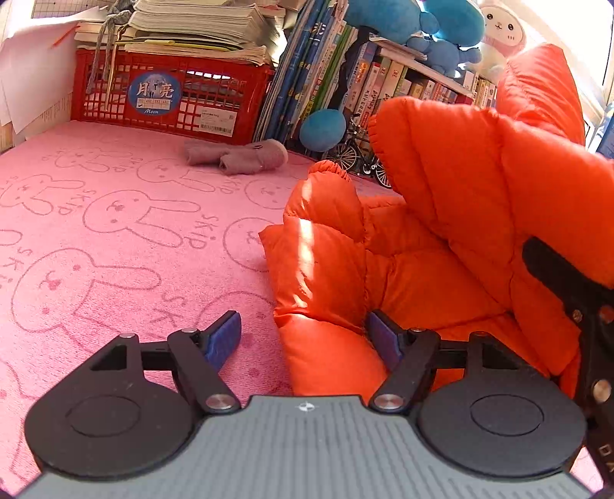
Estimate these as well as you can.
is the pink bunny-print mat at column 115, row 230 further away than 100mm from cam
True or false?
True
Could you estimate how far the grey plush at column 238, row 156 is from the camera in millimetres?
About 340mm
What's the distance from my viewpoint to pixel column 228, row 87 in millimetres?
About 378mm
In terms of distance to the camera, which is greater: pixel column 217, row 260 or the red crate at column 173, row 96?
The red crate at column 173, row 96
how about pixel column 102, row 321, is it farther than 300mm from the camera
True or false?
False
